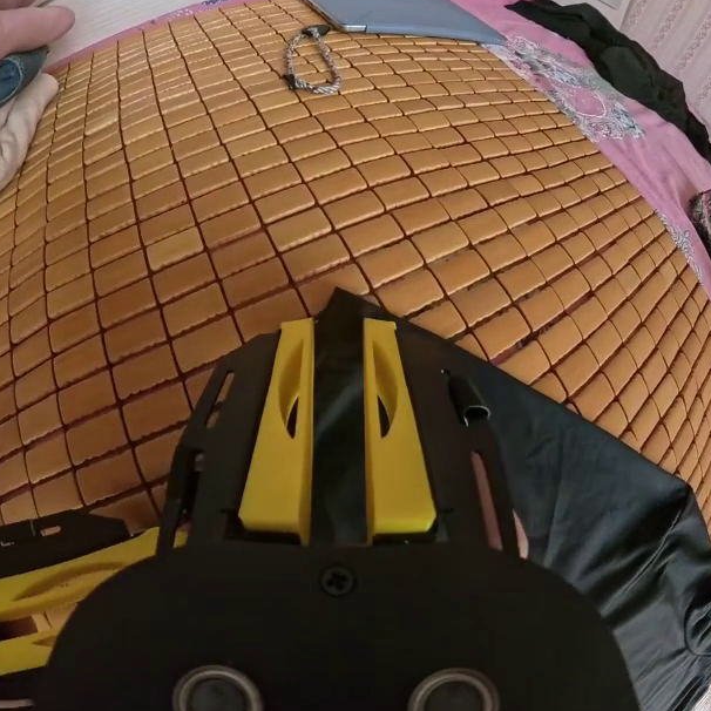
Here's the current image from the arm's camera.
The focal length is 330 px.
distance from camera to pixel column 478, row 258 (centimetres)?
The depth is 18.0 centimetres.
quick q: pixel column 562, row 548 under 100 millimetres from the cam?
no
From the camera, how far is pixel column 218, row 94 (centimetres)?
About 19.9 centimetres.
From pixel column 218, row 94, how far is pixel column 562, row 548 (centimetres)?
Just about 38.6 centimetres.
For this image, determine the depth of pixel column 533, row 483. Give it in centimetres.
Depth: 14.7 centimetres.
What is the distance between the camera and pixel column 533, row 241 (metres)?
0.192 metres, roughly.
